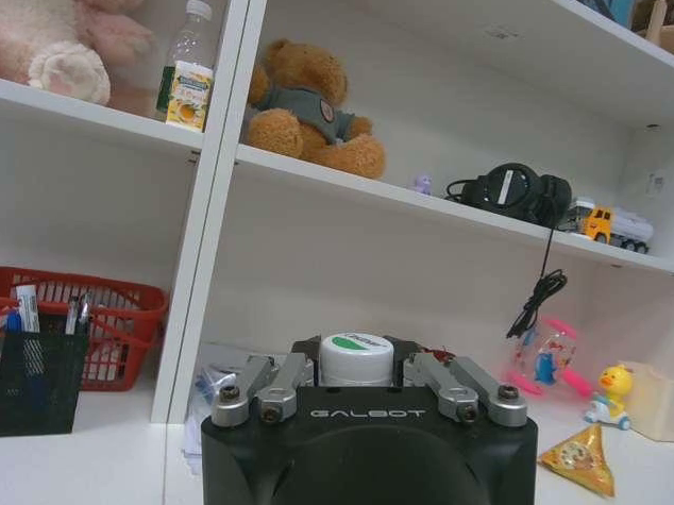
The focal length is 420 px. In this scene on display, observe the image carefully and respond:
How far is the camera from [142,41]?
0.54 metres

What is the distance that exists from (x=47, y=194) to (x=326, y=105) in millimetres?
446

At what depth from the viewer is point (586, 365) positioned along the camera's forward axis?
105.5 centimetres

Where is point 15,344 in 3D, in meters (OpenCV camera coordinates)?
(-0.315, 0.091, 0.401)

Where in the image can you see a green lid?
(356, 359)

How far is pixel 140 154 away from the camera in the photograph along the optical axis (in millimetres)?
659

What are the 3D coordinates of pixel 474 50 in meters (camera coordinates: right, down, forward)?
(0.269, -0.395, 0.814)

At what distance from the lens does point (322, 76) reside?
2.083 feet

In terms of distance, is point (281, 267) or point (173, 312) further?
point (281, 267)

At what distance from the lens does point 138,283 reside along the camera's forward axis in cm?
68.1

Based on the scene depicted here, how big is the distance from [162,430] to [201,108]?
0.38 m

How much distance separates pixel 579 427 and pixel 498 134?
0.61 meters

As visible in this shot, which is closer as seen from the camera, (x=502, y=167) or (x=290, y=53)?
(x=290, y=53)

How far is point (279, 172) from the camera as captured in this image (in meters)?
0.53

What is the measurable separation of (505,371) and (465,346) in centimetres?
14.4

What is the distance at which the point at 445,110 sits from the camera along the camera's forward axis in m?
0.85

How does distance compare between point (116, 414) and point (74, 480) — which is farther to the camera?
point (116, 414)

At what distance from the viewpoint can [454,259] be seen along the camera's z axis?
2.959 feet
